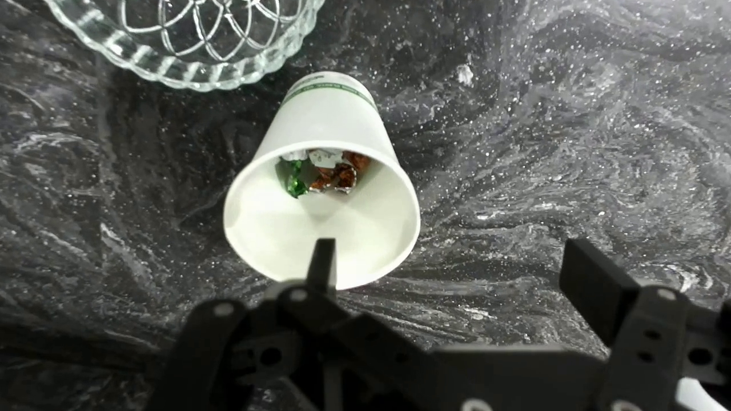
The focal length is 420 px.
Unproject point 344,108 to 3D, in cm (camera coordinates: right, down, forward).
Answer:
(-1.2, -4.8, 20.6)

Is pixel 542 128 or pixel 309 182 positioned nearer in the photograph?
pixel 309 182

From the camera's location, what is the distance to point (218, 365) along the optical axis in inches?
3.45

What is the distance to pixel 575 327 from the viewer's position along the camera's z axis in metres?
0.455

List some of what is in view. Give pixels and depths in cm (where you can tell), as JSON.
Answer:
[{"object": "glass bowl", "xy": [211, 75]}, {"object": "white cup", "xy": [331, 125], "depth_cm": 18.1}, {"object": "counter", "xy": [542, 143], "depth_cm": 30.3}]

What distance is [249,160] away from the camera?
29.6 centimetres

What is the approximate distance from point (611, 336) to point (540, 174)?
0.211 metres

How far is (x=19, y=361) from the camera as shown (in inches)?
16.59

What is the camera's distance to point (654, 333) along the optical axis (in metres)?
0.091

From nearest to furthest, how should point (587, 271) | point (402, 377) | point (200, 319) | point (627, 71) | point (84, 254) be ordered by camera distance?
point (402, 377)
point (200, 319)
point (587, 271)
point (627, 71)
point (84, 254)

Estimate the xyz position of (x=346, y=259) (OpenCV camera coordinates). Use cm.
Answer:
(-1.2, 2.9, 22.3)

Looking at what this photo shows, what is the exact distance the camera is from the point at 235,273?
366mm

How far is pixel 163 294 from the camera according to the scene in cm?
37.6

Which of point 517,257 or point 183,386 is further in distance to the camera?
point 517,257

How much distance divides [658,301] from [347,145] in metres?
0.113

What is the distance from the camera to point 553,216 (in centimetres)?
34.9

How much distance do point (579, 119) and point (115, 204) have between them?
34.0 cm

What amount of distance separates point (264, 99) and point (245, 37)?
1.90 inches
